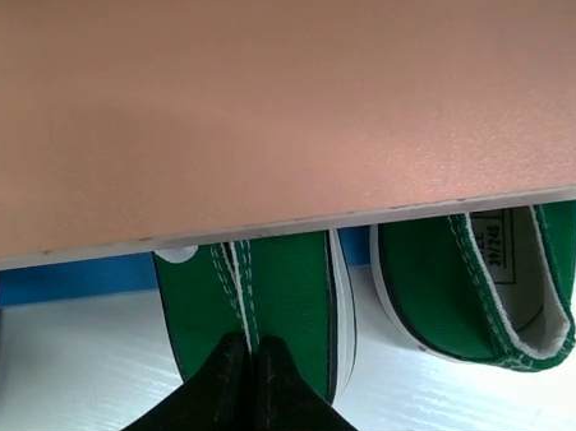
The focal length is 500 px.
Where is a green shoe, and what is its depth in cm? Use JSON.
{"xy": [474, 286], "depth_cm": 13.5}
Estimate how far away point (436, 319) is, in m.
0.157
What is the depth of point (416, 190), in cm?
7.4
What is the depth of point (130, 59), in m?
0.078
